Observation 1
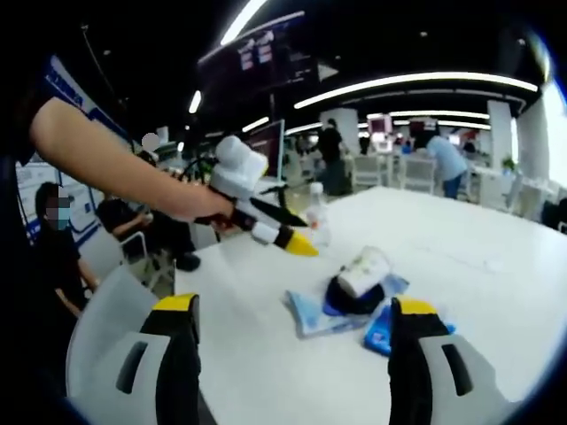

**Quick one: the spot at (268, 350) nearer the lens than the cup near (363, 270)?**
Yes

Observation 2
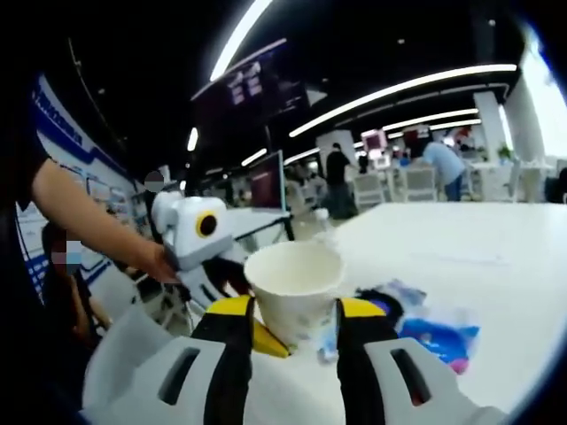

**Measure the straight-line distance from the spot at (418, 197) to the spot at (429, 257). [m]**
2.235 m

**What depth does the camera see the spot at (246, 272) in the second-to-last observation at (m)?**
0.440 m

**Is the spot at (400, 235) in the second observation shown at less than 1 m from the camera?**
Yes

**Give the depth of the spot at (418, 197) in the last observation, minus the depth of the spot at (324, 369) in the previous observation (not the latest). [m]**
1.956 m

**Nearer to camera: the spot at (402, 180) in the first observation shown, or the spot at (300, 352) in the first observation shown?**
The spot at (300, 352) in the first observation shown

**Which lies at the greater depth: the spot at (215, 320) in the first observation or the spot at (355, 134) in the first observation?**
The spot at (355, 134) in the first observation

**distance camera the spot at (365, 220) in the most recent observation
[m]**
0.889 m

